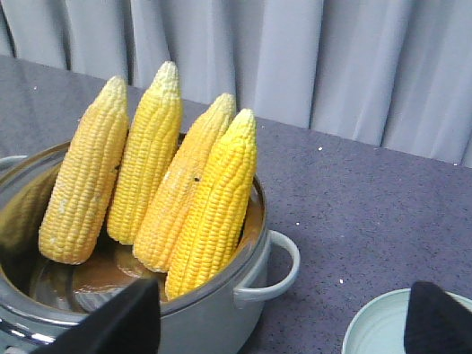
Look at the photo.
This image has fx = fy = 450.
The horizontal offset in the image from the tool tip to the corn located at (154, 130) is 121 millimeters left.
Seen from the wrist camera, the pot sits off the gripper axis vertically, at 135 millimeters down.
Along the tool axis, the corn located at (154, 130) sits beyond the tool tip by 317 millimeters.
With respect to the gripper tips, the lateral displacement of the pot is 57 millimeters left.
